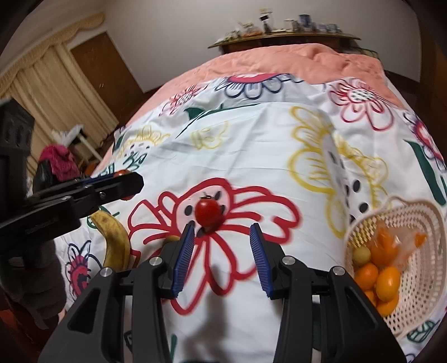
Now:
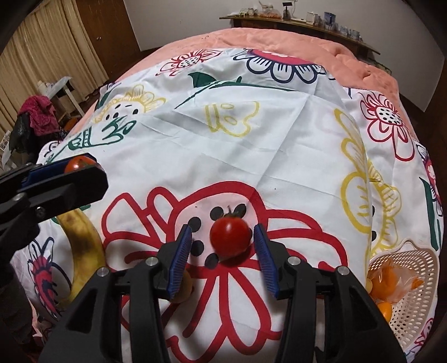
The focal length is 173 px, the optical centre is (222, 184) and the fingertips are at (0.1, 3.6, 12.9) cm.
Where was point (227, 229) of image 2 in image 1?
[203, 206]
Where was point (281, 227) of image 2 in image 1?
[243, 198]
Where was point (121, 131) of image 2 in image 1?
[137, 162]
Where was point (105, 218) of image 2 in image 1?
[130, 218]
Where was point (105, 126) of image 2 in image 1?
[125, 160]
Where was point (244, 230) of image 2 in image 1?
[216, 205]
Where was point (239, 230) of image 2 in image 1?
[212, 205]
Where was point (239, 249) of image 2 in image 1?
[214, 218]
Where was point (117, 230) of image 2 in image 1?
[138, 223]
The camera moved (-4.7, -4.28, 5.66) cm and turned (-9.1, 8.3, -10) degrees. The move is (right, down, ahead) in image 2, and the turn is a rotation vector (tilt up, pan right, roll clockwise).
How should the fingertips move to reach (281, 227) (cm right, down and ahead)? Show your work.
Same point in image 1: (243, 198)
Lens distortion: small
Without the rotation = (243, 198) rotated by (9.1, -8.3, 10) degrees = (218, 172)
Parallax in x = 218 - 281 = -63 px
Pixels from centre = 218 - 222 = -4 px
Depth = (focal length · move right - pixels from centre · move ahead) / parallax = (173 · (-4.7) - (-4) · 5.66) / (-63) = (-813.1 - (-22.64)) / (-63) = -790.46 / (-63) = 12.5 cm
Right of the camera ≈ 4.6 cm
Down from the camera ≈ 3.3 cm
Offset = (right, down, depth) - fingertips = (4.6, 3.3, 12.5) - (0.1, 3.6, 12.9) = (4.5, -0.3, -0.4) cm
Between the fingers? maybe
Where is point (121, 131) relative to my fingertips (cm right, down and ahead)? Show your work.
Same point in image 1: (137, 162)
Lens distortion: too large to triangulate
Estimated depth ≈ 19.7 cm
Right of the camera ≈ -13.7 cm
Down from the camera ≈ -7.1 cm
Offset = (right, down, depth) - fingertips = (-13.7, -7.1, 19.7) - (0.1, 3.6, 12.9) = (-13.8, -10.7, 6.8) cm
Between the fingers? no
